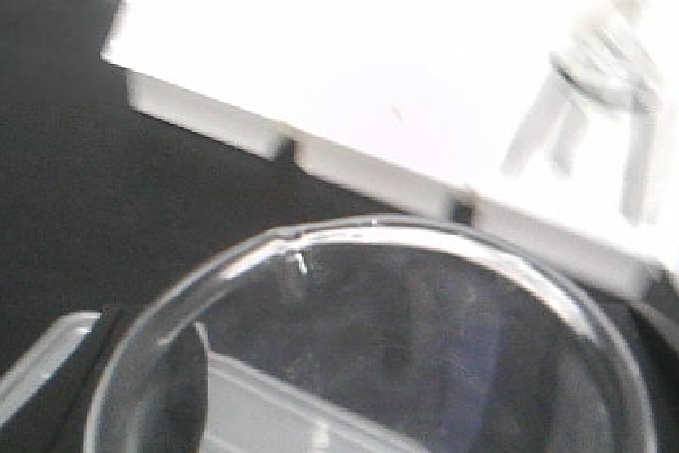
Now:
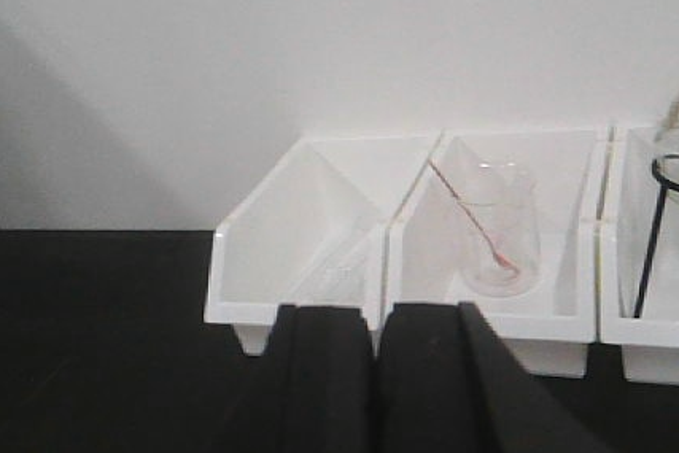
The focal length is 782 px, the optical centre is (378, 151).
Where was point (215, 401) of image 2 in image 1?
[89, 136]
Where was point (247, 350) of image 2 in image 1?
[133, 102]
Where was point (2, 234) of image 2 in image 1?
out of view
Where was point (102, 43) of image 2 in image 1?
out of view
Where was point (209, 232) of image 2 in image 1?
out of view
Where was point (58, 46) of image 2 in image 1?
out of view
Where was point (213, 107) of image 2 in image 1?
out of view
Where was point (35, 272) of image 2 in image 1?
out of view
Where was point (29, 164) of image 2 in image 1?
out of view
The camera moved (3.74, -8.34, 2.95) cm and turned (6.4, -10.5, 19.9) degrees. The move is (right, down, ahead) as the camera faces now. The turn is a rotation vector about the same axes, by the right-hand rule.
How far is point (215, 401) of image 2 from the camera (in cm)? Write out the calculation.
Match in image 1: (89, 136)
Lens distortion: small
Corrected for the turn = (89, 136) rotated by (-6.4, 10.5, -19.9) degrees = (265, 292)
Parallax in y = 292 - 401 = -109 px
Pixels from centre = 292 - 151 = 141 px
Depth = (focal length × move down - pixels from centre × move ahead) / parallax = (782 × (-8.34) - 141 × 2.95) / (-109) = (-6521.88 - 415.95) / (-109) = -6937.83 / (-109) = 63.6 cm
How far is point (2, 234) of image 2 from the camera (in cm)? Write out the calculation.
Match in image 1: out of view, so can't triangulate
Estimated depth ≈ 101.2 cm
